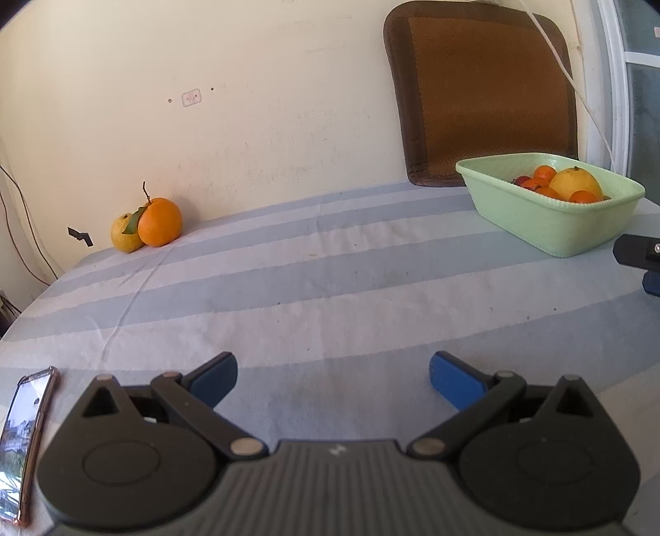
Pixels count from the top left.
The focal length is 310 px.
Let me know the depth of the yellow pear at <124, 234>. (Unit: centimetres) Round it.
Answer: The yellow pear at <124, 234> sits about 40 centimetres away.
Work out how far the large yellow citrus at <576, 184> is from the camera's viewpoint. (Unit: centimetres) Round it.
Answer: 21 centimetres or so.
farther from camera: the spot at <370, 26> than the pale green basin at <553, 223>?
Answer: Yes.
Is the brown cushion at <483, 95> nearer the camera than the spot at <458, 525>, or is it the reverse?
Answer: Looks like the spot at <458, 525>.
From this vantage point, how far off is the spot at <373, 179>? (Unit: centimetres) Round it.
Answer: 49 centimetres or so.
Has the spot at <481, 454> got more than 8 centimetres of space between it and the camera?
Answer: No.
